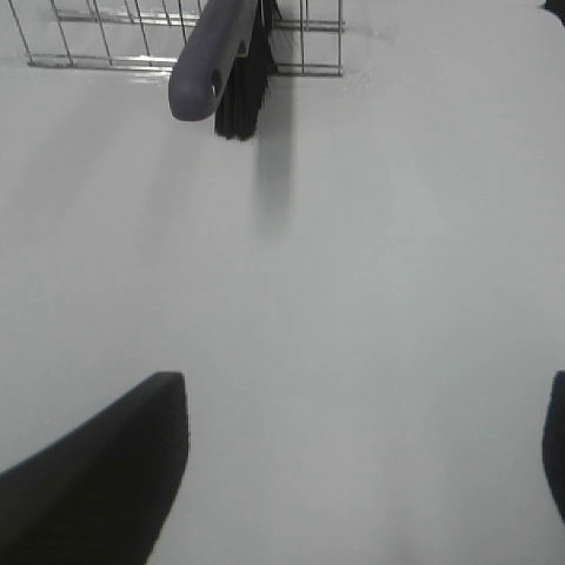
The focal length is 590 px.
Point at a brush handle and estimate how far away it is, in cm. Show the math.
Pixel: (221, 34)
Edges: (187, 43), (231, 66)
Size in pixels = √((231 − 187)² + (66 − 43)²) = 50 px
True size ≈ 3.4 cm
Distance = focal length × true size / size in pixels = 590 × 3.4 / 50 = 40.1 cm
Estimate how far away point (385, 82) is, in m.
0.582
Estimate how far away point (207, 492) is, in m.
0.334
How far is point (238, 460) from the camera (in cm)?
34.6
